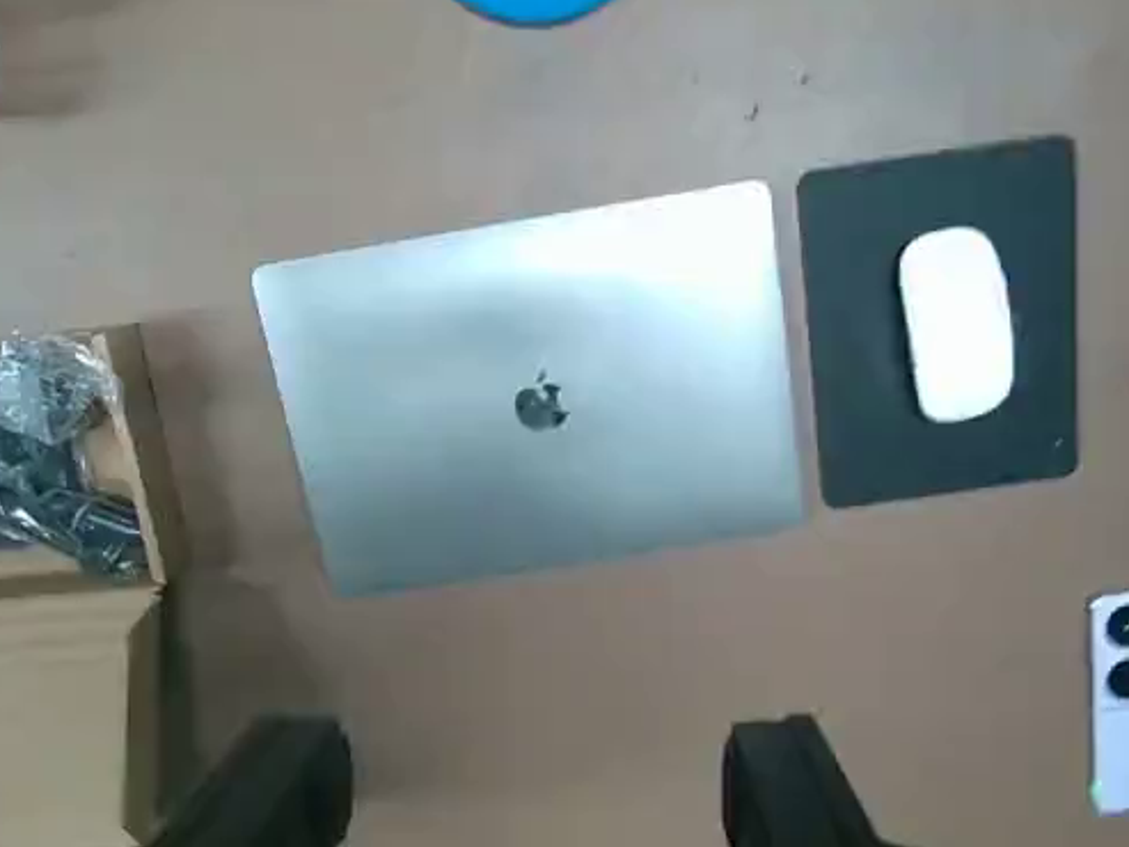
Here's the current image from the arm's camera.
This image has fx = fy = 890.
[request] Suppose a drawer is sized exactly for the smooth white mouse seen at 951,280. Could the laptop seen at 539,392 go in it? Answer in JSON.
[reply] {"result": "no"}
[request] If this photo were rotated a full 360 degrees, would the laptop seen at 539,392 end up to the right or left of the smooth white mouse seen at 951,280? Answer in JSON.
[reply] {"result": "left"}
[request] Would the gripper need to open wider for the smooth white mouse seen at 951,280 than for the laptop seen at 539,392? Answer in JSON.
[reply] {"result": "no"}
